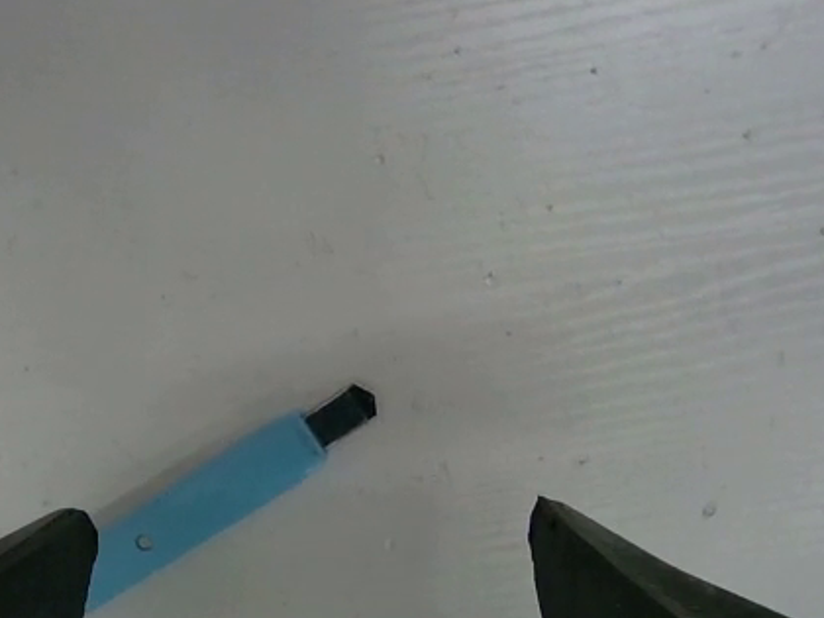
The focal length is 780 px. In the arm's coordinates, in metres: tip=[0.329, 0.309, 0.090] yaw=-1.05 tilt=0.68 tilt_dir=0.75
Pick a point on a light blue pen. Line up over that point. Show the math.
Light blue pen: pixel (265, 463)
Spot straight below the gripper: (358, 446)
Offset right in the picture ≈ -0.024 m
Offset up in the picture ≈ -0.004 m
Picture right, in the arm's axes = (cos(yaw), sin(yaw)) = (cos(-1.05), sin(-1.05)) = (0.498, -0.867)
Picture up, in the arm's axes = (-sin(yaw), cos(yaw)) = (0.867, 0.498)
Move = offset right × picture right + offset up × picture up = -0.024 × (0.498, -0.867) + (-0.004) × (0.867, 0.498) = (-0.015, 0.019) m
New position = tip + move = (0.329, 0.309) + (-0.015, 0.019) = (0.314, 0.328) m
Length of the move = √((-0.015)² + 0.019²) = 0.024 m
Already lined up (within 0.02 m)? 0.024 ≥ 0.02, so no
